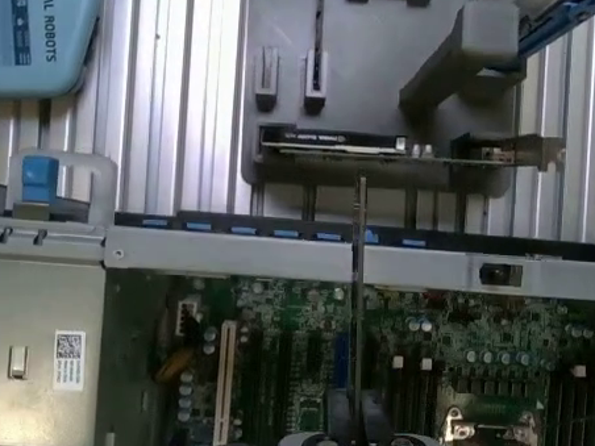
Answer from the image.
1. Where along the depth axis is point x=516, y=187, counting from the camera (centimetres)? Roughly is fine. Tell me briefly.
In this image, the depth of point x=516, y=187 is roughly 41 centimetres.
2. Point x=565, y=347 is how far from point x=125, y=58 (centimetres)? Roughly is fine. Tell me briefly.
From point x=125, y=58 to point x=565, y=347 it is 40 centimetres.
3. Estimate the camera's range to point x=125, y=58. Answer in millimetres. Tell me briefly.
In camera coordinates, point x=125, y=58 has a depth of 395 millimetres.
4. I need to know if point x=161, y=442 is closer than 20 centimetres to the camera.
no
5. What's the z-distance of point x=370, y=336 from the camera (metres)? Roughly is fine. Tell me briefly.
The distance from the camera to point x=370, y=336 is 0.37 metres.
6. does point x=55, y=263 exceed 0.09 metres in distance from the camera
yes
